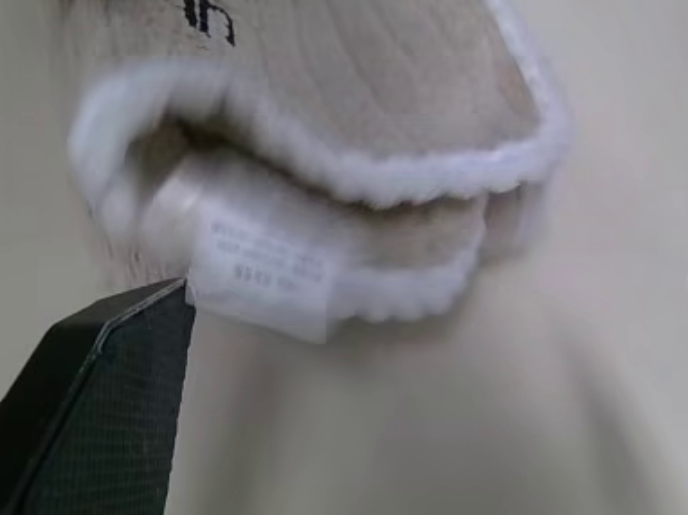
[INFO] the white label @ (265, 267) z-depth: 13.0 cm
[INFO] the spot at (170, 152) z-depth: 12.2 cm
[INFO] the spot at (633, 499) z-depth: 16.0 cm
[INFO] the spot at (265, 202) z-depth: 12.9 cm
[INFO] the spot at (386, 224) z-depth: 14.8 cm
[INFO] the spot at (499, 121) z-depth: 17.0 cm
